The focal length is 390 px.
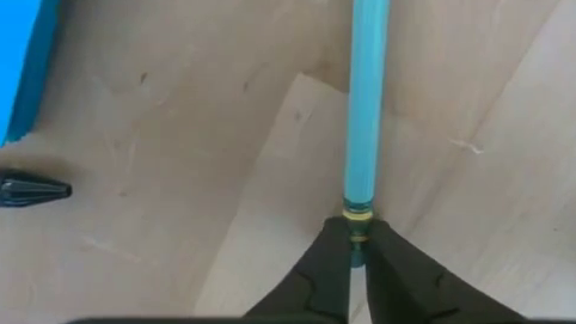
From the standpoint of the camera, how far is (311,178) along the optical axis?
3.86 inches

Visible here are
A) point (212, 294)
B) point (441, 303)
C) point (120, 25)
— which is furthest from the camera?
point (212, 294)

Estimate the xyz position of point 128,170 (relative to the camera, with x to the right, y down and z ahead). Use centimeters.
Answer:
(-4.0, 0.2, 9.9)

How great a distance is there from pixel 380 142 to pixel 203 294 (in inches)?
2.61

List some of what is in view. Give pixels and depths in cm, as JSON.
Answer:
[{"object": "teal pencil", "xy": [363, 80], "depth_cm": 8.8}]

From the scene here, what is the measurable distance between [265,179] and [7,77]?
0.059m

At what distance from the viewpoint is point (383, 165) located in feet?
0.318

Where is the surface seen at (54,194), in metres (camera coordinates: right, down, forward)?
(-0.058, 0.008, 0.099)

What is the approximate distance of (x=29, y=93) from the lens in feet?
0.296

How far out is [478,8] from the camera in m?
0.082

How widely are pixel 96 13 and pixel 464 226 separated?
0.103 meters

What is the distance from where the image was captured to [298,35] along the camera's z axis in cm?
8.6

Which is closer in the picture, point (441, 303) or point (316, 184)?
point (441, 303)

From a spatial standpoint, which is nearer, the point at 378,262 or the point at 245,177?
the point at 378,262

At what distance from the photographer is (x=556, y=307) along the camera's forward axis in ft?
0.366

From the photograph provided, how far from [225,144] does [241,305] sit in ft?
0.169

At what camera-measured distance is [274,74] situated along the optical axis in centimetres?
8.9

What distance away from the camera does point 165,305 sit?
114 millimetres
